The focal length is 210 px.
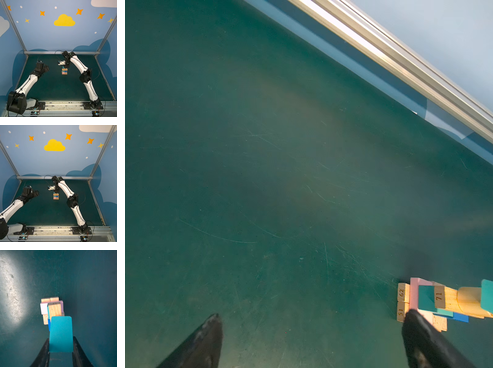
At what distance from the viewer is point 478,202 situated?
0.456 metres

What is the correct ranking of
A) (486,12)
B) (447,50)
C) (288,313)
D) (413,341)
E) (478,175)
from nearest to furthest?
1. (413,341)
2. (288,313)
3. (486,12)
4. (447,50)
5. (478,175)

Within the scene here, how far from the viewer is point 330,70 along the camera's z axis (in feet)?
1.280

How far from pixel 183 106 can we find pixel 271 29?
20.2 centimetres

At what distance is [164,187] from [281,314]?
0.184m

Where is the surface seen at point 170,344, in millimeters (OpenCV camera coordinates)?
(-128, 139, 182)

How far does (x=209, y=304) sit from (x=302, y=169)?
0.188 m

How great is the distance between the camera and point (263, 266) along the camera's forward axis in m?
0.235

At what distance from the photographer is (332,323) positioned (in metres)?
0.245

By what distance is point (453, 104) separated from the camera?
0.378 m

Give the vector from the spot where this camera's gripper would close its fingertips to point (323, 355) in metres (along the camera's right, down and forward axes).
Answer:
(0.016, 0.131, 0.139)

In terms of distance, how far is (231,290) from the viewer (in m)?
0.215

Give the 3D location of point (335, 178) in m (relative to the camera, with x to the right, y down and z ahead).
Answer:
(0.041, -0.005, 0.318)

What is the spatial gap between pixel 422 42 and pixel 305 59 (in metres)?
0.195

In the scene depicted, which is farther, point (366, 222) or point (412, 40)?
point (412, 40)

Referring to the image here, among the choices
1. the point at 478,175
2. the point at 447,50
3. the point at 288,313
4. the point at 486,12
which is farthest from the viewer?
the point at 478,175

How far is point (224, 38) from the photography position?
1.046 ft

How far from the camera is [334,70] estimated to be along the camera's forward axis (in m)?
0.394

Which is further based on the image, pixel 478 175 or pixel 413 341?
pixel 478 175

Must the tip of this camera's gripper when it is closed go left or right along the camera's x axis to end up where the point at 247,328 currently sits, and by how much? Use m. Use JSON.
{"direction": "left", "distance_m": 0.066}

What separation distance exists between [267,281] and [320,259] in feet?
0.237

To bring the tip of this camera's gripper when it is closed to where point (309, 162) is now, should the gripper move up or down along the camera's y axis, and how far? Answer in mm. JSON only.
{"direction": "up", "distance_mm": 85}

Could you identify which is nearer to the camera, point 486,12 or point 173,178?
point 173,178

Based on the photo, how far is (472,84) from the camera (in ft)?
1.285

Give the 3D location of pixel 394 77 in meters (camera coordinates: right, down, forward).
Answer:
(0.160, -0.183, 0.397)

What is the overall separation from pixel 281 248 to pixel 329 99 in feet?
0.817

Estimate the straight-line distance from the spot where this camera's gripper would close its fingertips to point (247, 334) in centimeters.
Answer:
16.2
